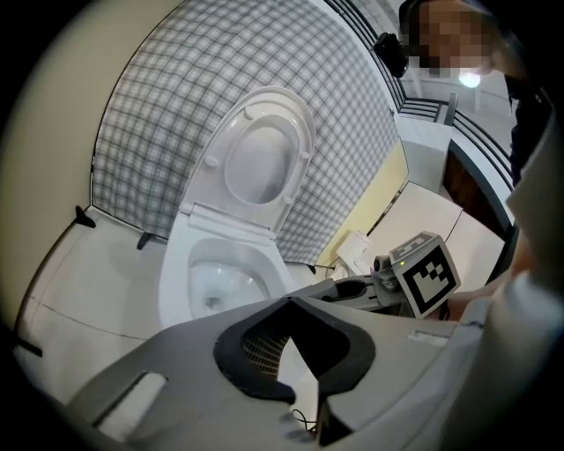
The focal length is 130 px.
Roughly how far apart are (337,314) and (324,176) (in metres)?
0.90

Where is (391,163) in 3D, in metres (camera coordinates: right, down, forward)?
(1.105, -0.637, 1.059)

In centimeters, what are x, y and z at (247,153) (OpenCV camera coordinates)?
(-12.4, -24.8, 41.7)

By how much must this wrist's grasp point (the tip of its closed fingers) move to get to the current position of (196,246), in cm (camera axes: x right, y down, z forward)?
(-23.6, 0.1, 20.4)

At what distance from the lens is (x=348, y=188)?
3.293 feet

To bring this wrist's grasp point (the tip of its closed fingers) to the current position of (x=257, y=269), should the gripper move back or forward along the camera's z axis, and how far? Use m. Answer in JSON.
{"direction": "forward", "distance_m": 0.344}

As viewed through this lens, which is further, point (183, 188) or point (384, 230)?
point (384, 230)

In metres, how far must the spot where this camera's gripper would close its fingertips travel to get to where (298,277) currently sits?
1.15

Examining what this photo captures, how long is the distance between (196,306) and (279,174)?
1.865 feet

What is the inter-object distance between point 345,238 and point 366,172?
71.0cm

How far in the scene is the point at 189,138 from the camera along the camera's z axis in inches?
17.74

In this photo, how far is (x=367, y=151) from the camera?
87.1 cm

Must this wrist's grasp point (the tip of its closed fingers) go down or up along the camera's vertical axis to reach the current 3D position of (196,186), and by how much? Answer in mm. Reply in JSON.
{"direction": "up", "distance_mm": 169}

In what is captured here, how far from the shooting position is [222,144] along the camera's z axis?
0.32 metres

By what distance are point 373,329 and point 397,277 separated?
7.4cm

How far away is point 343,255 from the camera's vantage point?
1256 mm

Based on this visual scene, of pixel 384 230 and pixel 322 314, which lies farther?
pixel 384 230

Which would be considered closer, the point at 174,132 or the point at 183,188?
the point at 174,132

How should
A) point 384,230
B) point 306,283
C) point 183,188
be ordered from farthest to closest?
point 384,230 → point 306,283 → point 183,188

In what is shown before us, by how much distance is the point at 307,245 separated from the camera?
1183 millimetres

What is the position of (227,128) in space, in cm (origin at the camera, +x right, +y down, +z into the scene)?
(-15.7, -27.7, 31.1)

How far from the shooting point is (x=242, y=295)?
1.496ft

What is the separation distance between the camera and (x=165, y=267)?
7.74 inches

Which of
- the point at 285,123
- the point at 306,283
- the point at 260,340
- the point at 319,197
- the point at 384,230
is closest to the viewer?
the point at 260,340

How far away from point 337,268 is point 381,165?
1.12 metres

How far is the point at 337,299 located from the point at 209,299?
0.49 metres

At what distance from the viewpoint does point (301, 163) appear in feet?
1.53
